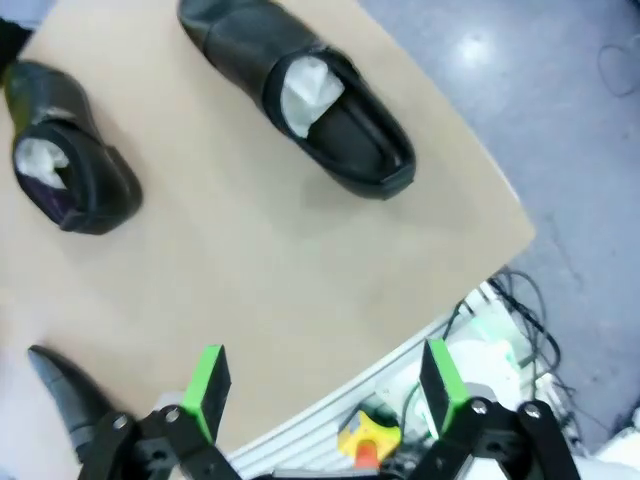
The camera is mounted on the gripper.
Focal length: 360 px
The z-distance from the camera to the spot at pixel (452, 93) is 44.4 inches.
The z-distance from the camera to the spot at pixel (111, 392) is 16.7 inches.
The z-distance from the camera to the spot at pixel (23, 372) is 17.1 inches.
